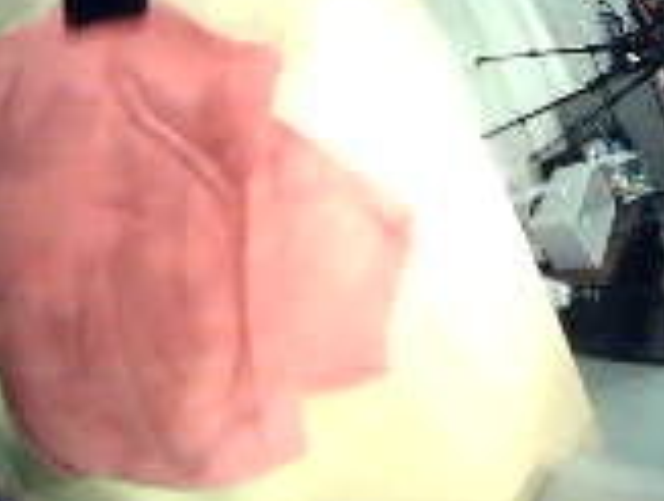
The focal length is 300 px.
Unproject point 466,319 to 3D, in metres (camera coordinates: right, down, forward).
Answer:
(0.129, 0.074, 0.289)

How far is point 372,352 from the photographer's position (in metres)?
0.24

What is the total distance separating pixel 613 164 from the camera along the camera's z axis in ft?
3.39

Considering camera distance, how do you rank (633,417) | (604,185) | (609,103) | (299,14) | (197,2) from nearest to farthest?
(197,2)
(299,14)
(633,417)
(609,103)
(604,185)

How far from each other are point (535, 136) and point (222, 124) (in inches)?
70.63

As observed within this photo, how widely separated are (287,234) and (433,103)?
199mm

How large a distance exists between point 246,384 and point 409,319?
152 millimetres

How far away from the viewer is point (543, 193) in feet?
3.54

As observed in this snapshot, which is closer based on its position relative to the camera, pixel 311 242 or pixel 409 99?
pixel 311 242

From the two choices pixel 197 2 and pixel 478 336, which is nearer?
pixel 197 2

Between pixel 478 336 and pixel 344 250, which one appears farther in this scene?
pixel 478 336

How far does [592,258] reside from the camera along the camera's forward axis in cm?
89.8

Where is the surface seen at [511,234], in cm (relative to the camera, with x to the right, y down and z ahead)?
(20.3, -1.2, 31.3)

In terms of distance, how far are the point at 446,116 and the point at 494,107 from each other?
1310 mm

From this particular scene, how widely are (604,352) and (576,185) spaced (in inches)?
29.59

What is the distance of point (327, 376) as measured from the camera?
230 millimetres

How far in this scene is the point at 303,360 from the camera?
22.5cm

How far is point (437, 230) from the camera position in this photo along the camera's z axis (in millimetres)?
279

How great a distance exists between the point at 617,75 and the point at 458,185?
109.6 centimetres

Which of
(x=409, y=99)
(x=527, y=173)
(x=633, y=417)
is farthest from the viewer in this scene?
(x=527, y=173)

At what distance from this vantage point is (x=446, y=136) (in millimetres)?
284

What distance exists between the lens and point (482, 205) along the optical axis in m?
0.30

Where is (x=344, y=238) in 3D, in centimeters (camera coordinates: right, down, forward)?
(0.9, -0.9, 23.4)
